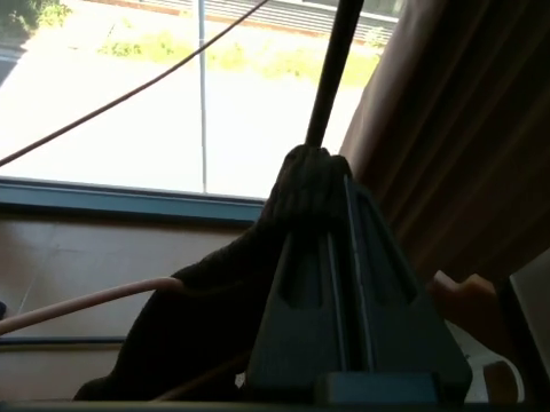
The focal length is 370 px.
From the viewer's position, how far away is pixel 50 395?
1.004m

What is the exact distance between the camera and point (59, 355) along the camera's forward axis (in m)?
1.059

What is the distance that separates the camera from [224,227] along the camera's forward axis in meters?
1.402

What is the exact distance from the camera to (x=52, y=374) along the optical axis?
40.28 inches

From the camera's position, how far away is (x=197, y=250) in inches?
52.08
